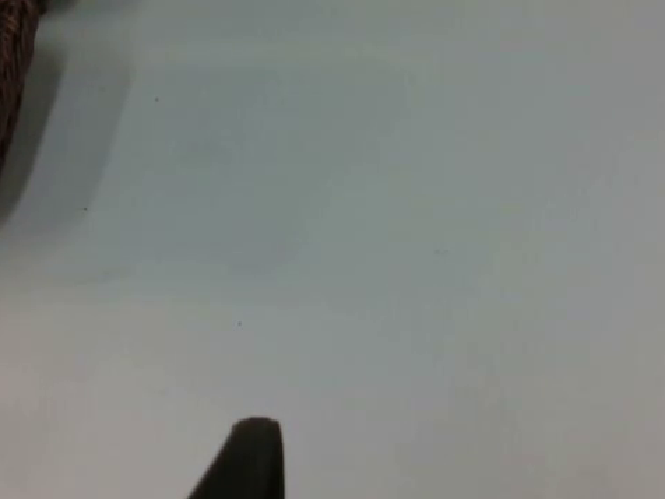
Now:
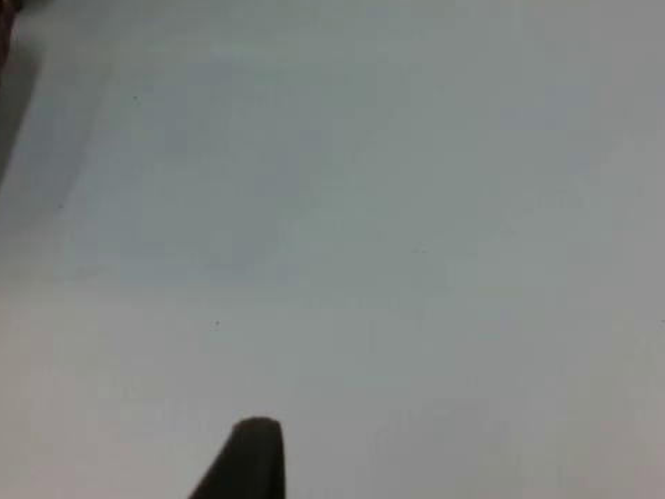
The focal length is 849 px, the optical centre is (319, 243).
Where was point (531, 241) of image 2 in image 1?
[555, 241]
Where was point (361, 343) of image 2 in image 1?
[383, 344]
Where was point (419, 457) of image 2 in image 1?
[443, 459]
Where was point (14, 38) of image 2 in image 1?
[38, 42]
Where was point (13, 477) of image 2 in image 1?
[39, 477]
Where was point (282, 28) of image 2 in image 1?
[303, 30]
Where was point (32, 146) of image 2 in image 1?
[56, 148]
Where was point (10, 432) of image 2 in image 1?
[36, 433]
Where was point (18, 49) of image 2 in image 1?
[42, 53]
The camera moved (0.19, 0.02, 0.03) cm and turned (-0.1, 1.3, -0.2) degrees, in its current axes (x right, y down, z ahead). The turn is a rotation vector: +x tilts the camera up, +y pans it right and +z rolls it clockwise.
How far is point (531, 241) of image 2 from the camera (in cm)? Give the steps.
In image 1: (555, 241)
Lens distortion: small
With the camera's turn undone = (555, 241) rotated by (0.1, -1.3, 0.2) degrees = (534, 240)
Disparity in x = 534 - 531 = 3 px, too small to triangulate
Estimated depth ~ 49.4 cm
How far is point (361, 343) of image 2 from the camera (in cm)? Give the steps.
In image 1: (383, 344)
Lens distortion: small
With the camera's turn undone = (383, 344) rotated by (0.1, -1.3, 0.2) degrees = (363, 343)
Disparity in x = 363 - 361 = 2 px, too small to triangulate
Estimated depth ~ 45.5 cm
